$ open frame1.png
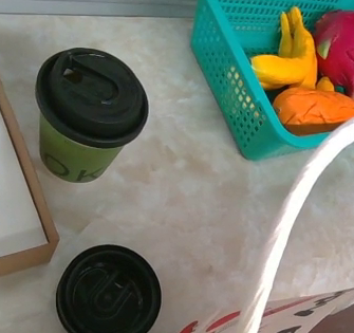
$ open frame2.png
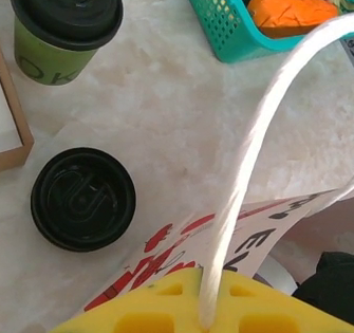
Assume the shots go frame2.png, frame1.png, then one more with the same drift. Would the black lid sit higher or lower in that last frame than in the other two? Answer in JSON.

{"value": "lower"}

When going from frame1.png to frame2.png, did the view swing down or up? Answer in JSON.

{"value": "down"}

